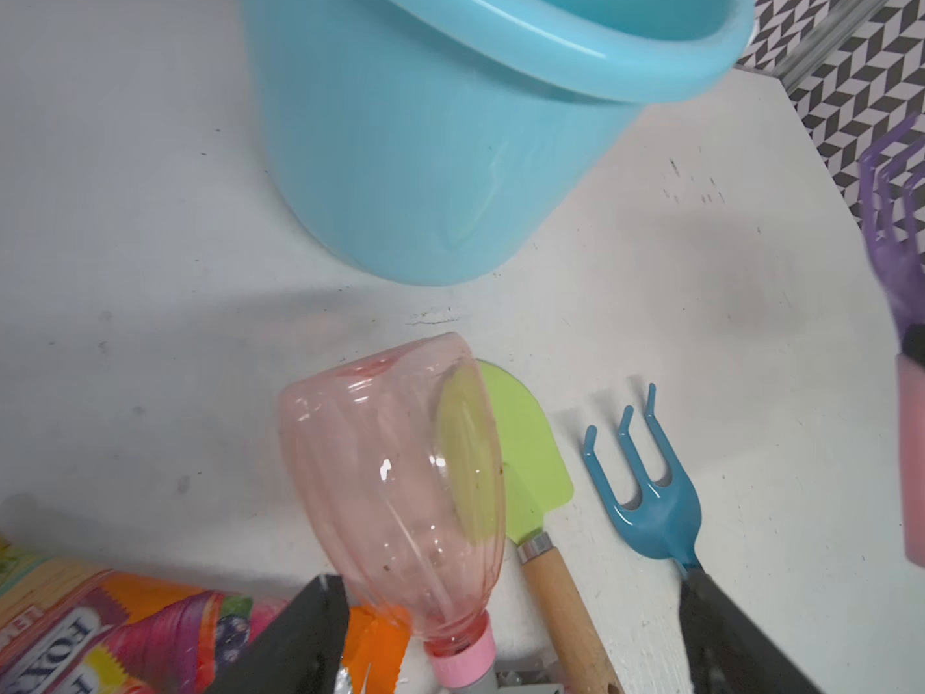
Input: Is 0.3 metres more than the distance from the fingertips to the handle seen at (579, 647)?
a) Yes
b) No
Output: a) Yes
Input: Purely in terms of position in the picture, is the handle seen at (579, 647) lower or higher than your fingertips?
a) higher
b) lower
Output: b) lower
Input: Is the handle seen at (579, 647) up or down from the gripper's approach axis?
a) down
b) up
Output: a) down
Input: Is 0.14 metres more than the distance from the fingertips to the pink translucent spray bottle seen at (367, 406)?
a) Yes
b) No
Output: a) Yes
